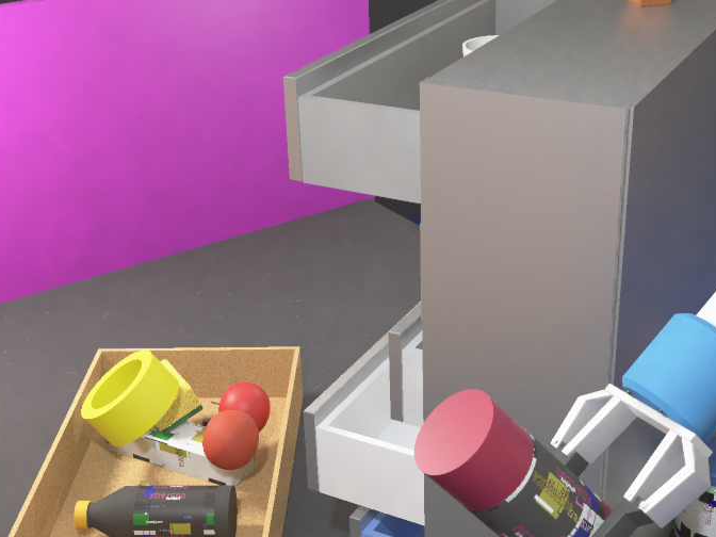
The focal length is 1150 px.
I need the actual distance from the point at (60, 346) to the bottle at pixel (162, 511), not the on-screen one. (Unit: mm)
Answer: Just about 511 millimeters.
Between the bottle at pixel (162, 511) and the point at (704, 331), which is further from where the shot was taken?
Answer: The bottle at pixel (162, 511) is further away.
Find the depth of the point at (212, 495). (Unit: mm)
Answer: 1208 millimeters.
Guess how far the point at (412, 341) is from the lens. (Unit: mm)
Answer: Close to 1004 millimeters.
